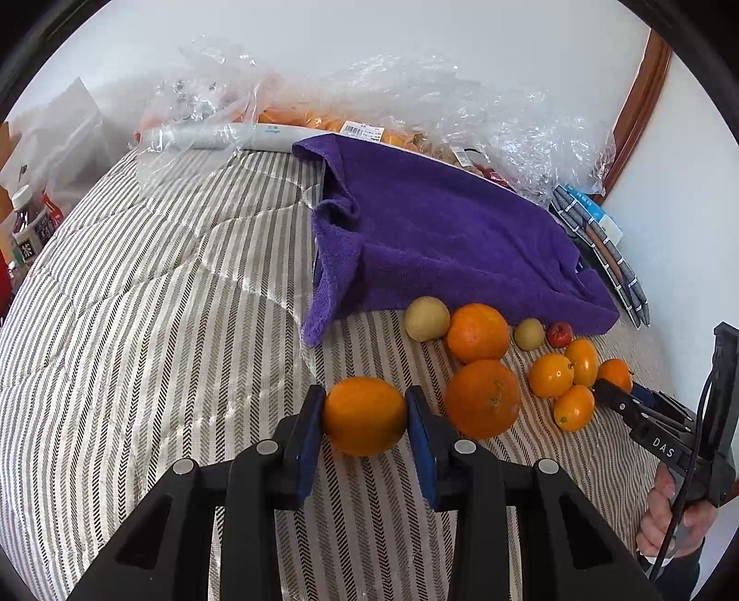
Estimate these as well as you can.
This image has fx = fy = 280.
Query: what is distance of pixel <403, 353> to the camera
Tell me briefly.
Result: 15.9 cm or so.
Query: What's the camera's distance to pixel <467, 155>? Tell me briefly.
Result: The depth is 36.4 cm.
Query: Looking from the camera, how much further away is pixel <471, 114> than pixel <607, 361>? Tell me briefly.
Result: Approximately 16.3 cm.
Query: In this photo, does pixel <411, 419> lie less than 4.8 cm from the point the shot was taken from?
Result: No.
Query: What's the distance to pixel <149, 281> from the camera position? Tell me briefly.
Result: Approximately 13.8 cm.
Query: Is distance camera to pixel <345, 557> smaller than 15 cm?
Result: Yes.
